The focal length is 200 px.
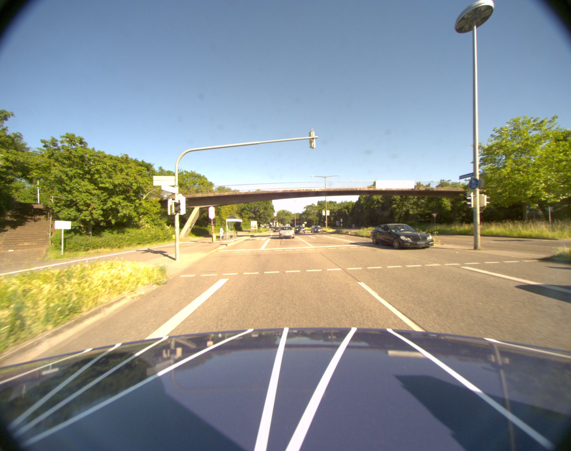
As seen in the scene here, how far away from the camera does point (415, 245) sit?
11434 mm

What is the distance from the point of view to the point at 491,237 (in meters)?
17.2

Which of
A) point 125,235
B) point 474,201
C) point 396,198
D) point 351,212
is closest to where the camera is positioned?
point 474,201

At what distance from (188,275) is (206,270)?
837 millimetres

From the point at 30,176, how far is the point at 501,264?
31.1m

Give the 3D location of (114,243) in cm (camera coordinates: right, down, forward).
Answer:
(-1235, 115, 1437)

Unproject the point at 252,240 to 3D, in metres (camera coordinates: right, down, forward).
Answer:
(-4.17, 1.57, 24.74)

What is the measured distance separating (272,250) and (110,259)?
9.15 meters

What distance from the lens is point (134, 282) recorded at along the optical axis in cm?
507

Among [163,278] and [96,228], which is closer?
[163,278]

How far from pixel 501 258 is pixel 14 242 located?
94.0 feet

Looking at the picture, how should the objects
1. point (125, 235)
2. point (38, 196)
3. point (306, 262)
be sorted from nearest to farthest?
point (306, 262)
point (125, 235)
point (38, 196)

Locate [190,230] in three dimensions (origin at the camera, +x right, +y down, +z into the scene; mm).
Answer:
(-12750, 321, 26479)

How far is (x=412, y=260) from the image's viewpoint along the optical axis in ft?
28.0

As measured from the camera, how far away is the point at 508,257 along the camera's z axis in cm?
864

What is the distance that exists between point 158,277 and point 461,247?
15.8m

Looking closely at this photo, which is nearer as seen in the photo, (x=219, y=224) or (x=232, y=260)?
(x=232, y=260)

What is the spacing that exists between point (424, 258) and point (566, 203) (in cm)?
3964

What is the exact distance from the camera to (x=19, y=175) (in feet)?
48.8

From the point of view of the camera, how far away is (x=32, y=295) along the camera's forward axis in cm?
346

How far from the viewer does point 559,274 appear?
226 inches

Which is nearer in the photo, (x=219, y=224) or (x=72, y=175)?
(x=72, y=175)

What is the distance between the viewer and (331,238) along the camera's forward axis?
73.9 ft
